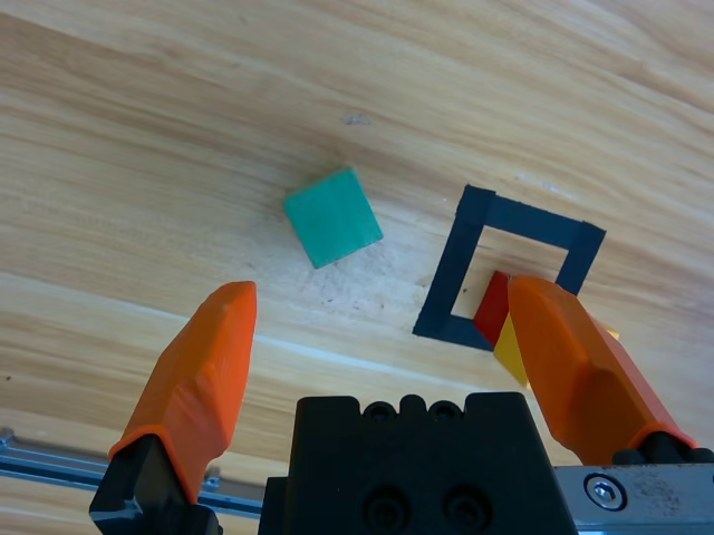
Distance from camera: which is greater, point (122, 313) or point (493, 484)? point (122, 313)
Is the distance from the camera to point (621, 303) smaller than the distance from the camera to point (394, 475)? no
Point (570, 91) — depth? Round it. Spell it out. twenty-six centimetres
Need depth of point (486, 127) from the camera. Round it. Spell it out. twenty-six centimetres
